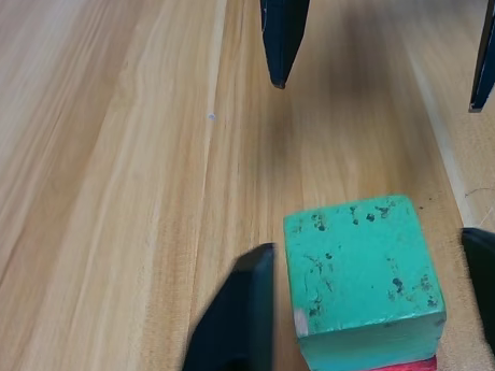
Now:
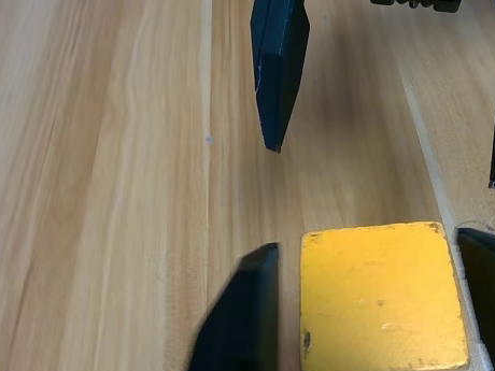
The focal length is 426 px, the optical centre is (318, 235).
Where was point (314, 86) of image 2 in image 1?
[321, 68]
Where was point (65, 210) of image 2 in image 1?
[62, 181]
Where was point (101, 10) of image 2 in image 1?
[121, 10]
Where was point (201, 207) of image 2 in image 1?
[199, 177]
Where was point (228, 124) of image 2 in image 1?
[233, 102]
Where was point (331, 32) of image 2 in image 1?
[341, 22]
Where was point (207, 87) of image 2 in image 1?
[214, 71]
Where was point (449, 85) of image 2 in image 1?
[459, 64]
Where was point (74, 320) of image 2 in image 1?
[57, 284]
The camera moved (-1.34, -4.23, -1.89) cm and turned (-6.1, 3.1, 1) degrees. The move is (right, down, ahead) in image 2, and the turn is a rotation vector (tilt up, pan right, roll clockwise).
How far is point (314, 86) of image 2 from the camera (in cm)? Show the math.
In image 1: (321, 68)
Lens distortion: small
Without the rotation = (321, 68) rotated by (6.1, -3.1, -1) degrees = (294, 13)
Disparity in y = 13 - 86 = -73 px
Pixels from centre = 13 - 235 = -222 px
Depth = (focal length · move down - pixels from centre · move ahead) / disparity = (426 · (-4.23) - (-222) · (-1.89)) / (-73) = (-1801.98 - 419.58) / (-73) = -2221.56 / (-73) = 30.4 cm
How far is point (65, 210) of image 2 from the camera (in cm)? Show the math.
In image 1: (62, 181)
Lens distortion: small
Without the rotation = (62, 181) rotated by (6.1, -3.1, -1) degrees = (23, 136)
Disparity in y = 136 - 210 = -74 px
Pixels from centre = 136 - 235 = -99 px
Depth = (focal length · move down - pixels from centre · move ahead) / disparity = (426 · (-4.23) - (-99) · (-1.89)) / (-74) = (-1801.98 - 187.11) / (-74) = -1989.09 / (-74) = 26.9 cm
